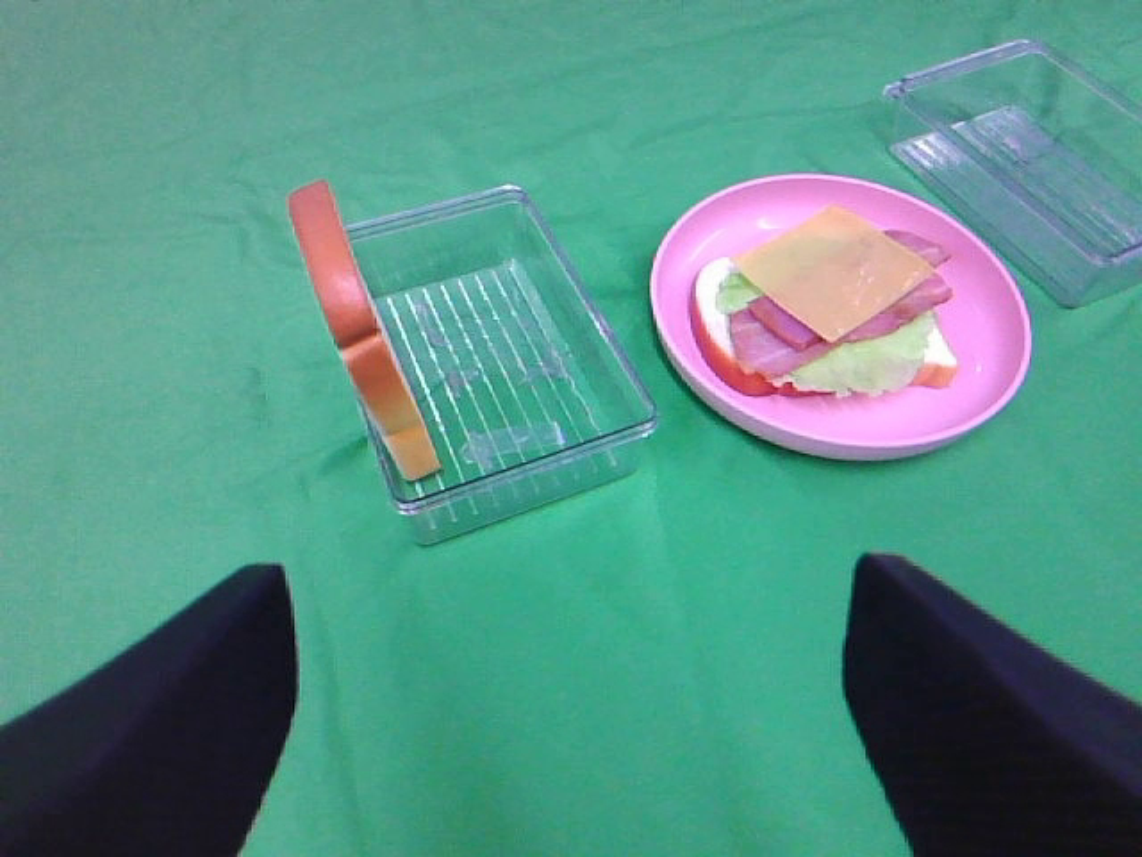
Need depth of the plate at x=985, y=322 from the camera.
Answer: It's 51.1 cm away.
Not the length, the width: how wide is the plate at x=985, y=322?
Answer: Around 20.8 cm across.
